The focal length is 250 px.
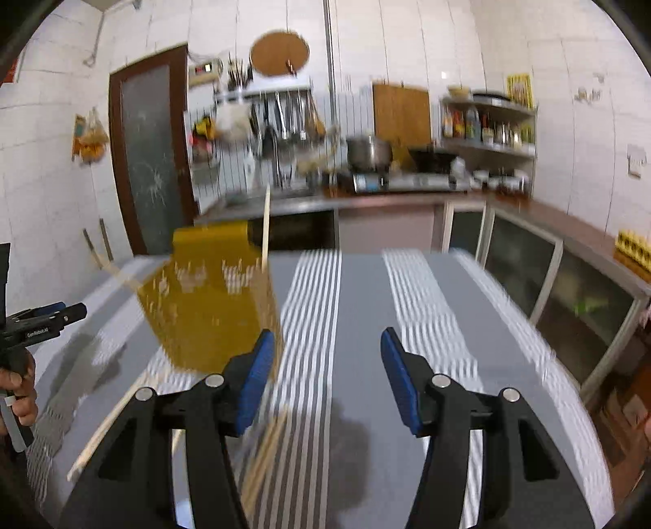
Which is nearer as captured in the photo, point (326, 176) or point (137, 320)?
point (137, 320)

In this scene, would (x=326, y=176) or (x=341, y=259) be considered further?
(x=326, y=176)

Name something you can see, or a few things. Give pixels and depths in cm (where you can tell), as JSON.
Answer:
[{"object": "wooden chopstick", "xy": [265, 223]}, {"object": "yellow perforated utensil basket", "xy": [206, 301], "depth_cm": 21.5}, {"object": "pot", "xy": [368, 152], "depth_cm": 113.6}, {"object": "dark door", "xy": [147, 154], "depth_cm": 121.6}]

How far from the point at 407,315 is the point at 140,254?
190.1cm

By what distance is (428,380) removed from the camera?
0.074 meters

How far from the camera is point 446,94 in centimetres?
135.9

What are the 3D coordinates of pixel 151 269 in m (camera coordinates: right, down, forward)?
(-0.451, 0.007, 0.533)

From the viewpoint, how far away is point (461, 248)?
4.193ft

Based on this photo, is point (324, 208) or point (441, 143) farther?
point (441, 143)

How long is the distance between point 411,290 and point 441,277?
0.259ft

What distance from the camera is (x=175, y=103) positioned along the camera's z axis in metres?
1.101

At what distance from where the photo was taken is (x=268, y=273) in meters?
0.281

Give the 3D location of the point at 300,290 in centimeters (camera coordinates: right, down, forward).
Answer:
(-4.6, 4.1, 44.1)

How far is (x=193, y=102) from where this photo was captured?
3.708 feet

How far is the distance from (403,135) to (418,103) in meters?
0.281

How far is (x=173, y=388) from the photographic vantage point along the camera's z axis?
0.824 ft

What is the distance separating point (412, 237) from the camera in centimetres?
125.0

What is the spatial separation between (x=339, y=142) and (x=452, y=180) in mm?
716
